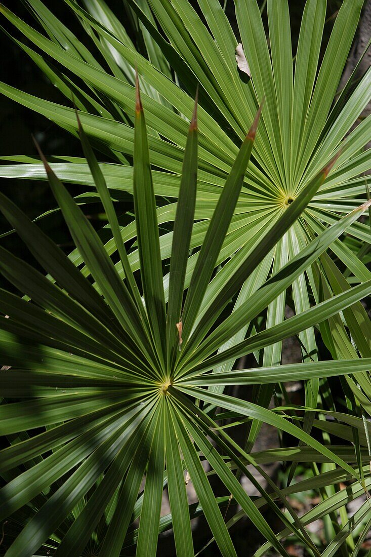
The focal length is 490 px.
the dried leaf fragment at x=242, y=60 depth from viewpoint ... 71.1 cm.
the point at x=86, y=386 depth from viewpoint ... 51.3 cm.
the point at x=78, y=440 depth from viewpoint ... 50.1 cm.
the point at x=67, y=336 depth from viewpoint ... 49.3 cm.
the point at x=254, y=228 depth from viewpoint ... 68.5 cm.
